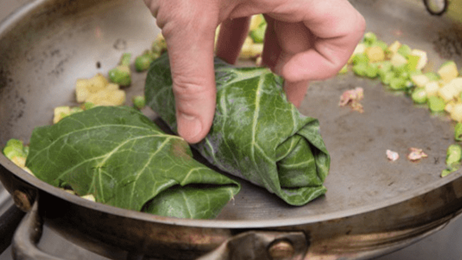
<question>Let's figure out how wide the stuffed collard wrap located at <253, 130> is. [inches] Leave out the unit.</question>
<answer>2.5</answer>
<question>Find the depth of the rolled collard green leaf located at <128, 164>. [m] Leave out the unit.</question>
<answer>0.680</answer>
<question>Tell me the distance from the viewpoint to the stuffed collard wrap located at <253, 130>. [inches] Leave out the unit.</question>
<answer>27.5</answer>
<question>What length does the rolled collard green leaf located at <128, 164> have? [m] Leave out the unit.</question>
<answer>0.124</answer>
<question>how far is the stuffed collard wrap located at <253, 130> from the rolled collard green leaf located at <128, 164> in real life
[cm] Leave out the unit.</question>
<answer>7.7</answer>
